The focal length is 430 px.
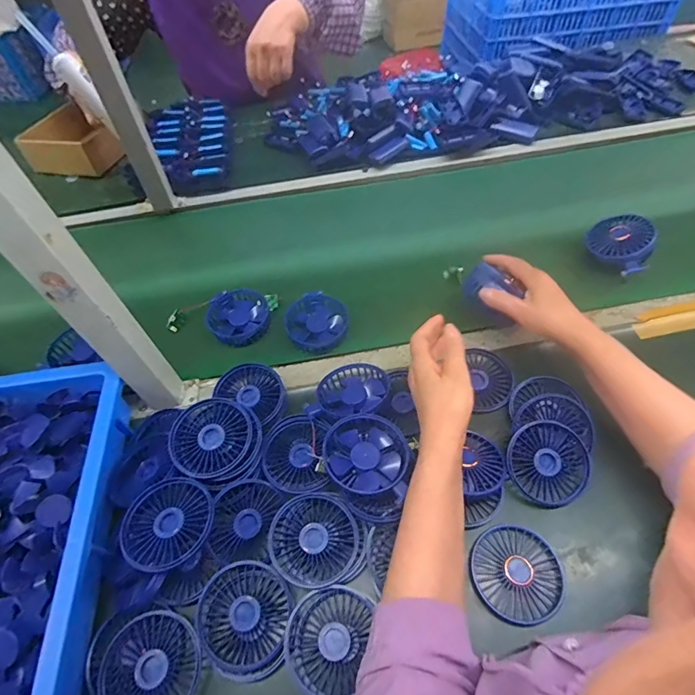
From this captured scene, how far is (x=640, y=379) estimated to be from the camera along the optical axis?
45.3 centimetres

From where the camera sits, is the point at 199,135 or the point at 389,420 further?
the point at 199,135

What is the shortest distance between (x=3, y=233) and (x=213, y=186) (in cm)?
55.9

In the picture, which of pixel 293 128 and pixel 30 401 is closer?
pixel 30 401

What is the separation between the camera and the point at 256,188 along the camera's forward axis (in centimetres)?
82.8

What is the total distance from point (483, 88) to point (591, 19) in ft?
2.621

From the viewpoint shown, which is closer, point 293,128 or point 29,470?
point 29,470

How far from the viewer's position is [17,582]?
1.248ft

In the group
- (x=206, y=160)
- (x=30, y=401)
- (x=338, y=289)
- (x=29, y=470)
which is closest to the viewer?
(x=29, y=470)

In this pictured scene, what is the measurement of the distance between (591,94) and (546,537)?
2.906 ft

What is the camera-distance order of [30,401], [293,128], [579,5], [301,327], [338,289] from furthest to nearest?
[579,5] → [293,128] → [338,289] → [301,327] → [30,401]

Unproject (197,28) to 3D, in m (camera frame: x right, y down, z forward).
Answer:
(-0.330, -0.704, 0.953)

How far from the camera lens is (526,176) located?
83.9 centimetres

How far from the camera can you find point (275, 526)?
1.420ft

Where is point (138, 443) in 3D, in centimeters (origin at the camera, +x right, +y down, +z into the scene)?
(-24.5, 11.2, 50.7)

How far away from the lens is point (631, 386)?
457 millimetres

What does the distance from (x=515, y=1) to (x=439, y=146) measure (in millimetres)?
809

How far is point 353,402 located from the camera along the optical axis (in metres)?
0.506

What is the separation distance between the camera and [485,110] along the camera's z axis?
877mm

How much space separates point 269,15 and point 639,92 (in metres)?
0.749

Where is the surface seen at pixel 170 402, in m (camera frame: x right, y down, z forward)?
(-0.221, 0.069, 0.541)

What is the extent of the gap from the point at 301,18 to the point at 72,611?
88.1 centimetres

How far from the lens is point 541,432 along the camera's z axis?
0.483 m
